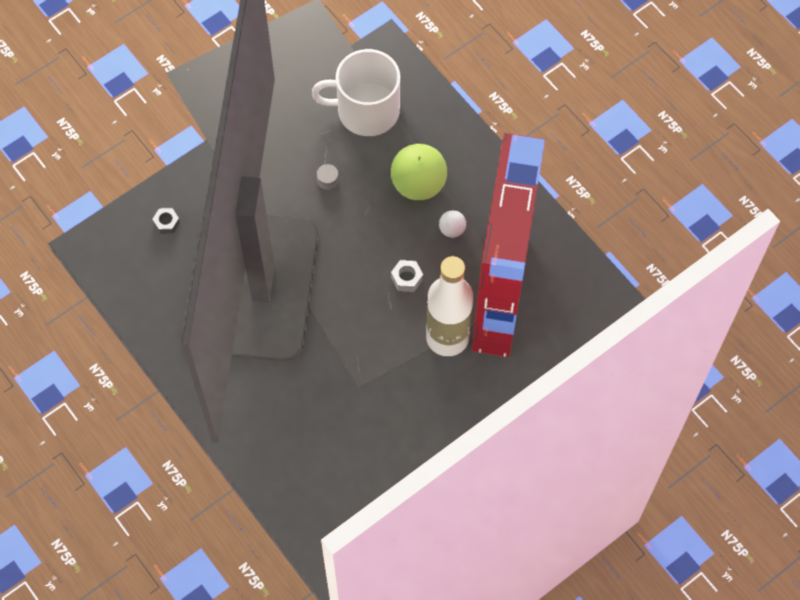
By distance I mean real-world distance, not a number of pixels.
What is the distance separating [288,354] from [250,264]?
0.505 ft

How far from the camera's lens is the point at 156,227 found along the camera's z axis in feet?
7.94

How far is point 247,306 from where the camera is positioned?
236.2 centimetres

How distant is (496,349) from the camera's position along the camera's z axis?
7.625ft

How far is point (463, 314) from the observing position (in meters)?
2.22

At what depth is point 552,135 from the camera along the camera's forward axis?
11.110 ft

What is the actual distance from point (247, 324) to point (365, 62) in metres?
0.43

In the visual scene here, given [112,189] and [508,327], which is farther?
[112,189]

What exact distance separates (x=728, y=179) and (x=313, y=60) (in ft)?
3.73

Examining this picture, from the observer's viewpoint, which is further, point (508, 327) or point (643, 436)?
point (643, 436)

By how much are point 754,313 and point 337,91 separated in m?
1.16

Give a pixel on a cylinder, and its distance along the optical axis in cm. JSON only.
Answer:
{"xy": [327, 177], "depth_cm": 243.1}

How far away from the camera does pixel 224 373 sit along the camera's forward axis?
2.17 meters

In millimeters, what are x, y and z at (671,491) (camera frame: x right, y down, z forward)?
(498, 351, 3088)

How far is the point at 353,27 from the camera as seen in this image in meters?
3.49

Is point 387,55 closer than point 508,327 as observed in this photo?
No

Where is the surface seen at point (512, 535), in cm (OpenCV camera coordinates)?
(15.8, 33.1, 236.3)

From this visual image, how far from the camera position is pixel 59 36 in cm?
347.7

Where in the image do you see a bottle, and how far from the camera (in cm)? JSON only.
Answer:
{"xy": [449, 310], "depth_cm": 220.7}
